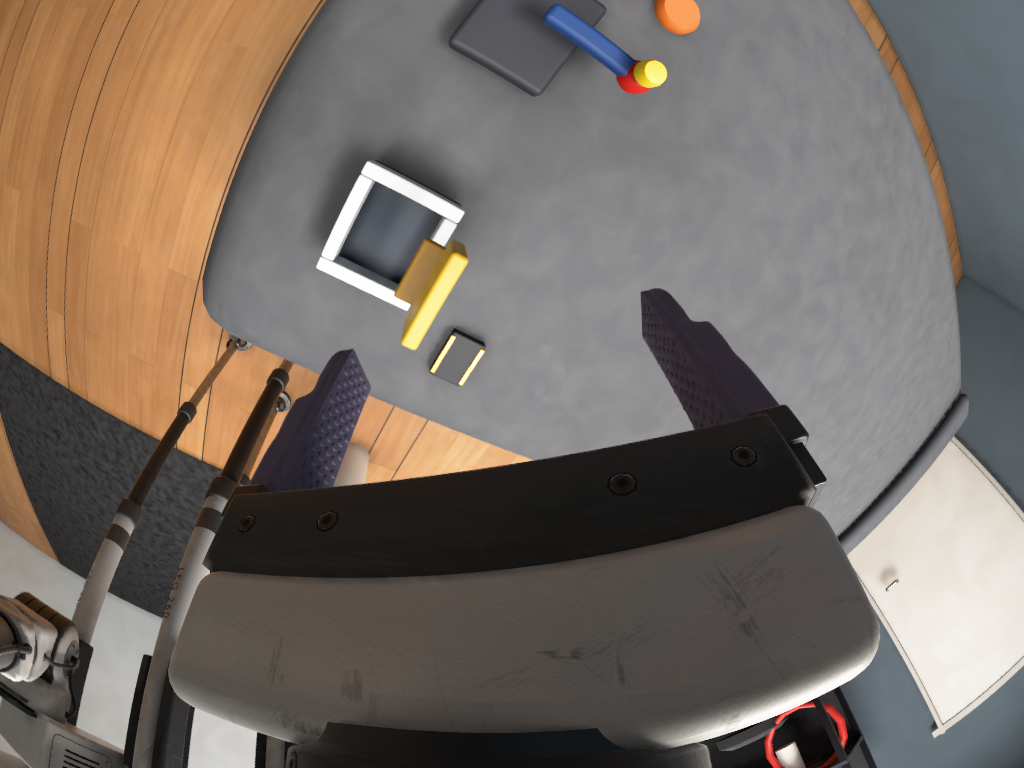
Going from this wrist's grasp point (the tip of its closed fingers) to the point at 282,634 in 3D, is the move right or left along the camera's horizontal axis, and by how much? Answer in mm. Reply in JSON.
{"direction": "left", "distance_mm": 28}

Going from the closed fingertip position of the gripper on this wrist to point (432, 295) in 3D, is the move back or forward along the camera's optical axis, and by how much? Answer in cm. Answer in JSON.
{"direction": "forward", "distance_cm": 9.1}

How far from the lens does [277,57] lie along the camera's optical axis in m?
0.74

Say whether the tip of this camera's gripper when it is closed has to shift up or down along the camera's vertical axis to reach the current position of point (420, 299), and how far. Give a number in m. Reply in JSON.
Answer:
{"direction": "up", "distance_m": 0.039}

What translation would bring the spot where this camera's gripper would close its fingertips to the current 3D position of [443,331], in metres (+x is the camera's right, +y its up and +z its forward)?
(-0.064, 0.037, 0.258)

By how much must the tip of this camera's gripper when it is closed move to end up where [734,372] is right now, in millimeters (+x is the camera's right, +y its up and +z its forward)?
(62, -13, -59)

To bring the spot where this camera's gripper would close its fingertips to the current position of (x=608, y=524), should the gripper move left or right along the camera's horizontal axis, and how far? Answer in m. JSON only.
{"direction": "right", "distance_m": 0.019}

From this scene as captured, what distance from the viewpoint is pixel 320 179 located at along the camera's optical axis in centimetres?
30.4

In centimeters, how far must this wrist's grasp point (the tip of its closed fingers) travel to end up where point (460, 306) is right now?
25.8

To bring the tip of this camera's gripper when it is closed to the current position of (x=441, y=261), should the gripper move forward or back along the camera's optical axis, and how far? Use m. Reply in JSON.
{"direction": "forward", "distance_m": 0.100}

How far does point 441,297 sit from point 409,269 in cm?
5.1

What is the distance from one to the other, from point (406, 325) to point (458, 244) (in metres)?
0.06

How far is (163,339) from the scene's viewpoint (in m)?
1.12

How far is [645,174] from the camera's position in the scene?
1.142 ft

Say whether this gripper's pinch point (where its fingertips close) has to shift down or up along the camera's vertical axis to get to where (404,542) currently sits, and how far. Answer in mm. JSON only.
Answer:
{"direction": "down", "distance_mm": 41}

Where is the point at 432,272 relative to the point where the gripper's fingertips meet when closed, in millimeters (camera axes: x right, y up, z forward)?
(-48, 59, 114)

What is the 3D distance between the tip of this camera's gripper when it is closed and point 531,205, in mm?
252

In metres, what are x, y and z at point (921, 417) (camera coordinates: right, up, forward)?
(1.217, -0.100, 0.763)

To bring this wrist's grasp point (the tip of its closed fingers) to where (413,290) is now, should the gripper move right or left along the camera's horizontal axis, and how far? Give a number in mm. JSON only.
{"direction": "left", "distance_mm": 66}

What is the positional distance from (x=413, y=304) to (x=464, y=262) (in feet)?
0.21
